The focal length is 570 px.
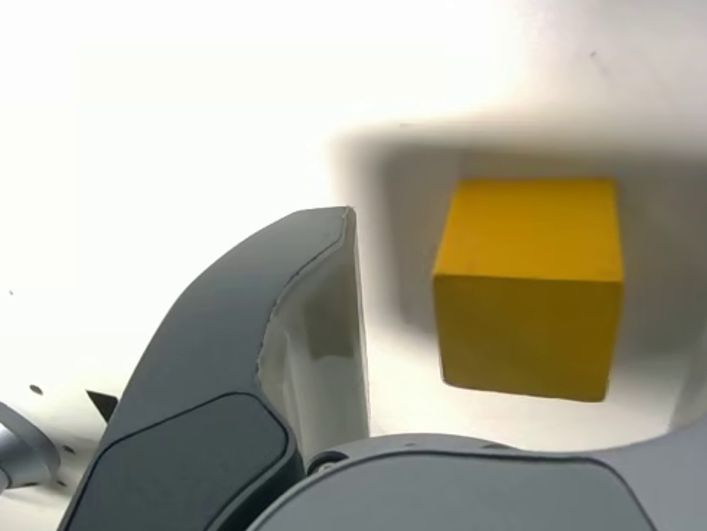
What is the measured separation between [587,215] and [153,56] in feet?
0.405

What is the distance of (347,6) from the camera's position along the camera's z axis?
0.133 m

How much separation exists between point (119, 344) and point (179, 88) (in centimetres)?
14.8

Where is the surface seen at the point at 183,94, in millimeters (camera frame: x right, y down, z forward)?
(-49, -50, 163)

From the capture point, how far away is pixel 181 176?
0.184 metres

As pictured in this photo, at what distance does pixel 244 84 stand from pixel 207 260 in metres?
0.075

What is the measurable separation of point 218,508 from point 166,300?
181 millimetres

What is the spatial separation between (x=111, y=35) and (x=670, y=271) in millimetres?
169

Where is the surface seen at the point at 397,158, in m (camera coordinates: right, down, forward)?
(0.012, -0.030, 0.157)

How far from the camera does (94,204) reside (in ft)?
0.673

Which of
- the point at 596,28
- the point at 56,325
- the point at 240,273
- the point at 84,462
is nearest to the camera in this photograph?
the point at 240,273

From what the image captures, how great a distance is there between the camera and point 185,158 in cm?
17.8

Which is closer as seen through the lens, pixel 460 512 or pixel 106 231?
pixel 460 512

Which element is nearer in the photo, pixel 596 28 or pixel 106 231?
pixel 596 28

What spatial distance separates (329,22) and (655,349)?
136mm

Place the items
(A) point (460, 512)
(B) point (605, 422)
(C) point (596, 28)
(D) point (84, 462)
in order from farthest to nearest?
(D) point (84, 462)
(B) point (605, 422)
(C) point (596, 28)
(A) point (460, 512)

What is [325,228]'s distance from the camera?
0.106 meters

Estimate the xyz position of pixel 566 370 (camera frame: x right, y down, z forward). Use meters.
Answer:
(0.046, 0.023, 0.121)

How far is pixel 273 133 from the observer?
0.534ft

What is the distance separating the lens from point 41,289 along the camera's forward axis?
25.3cm

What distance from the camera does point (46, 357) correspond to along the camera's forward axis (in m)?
0.294

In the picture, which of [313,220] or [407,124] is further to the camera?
[407,124]

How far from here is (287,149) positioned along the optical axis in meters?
0.165
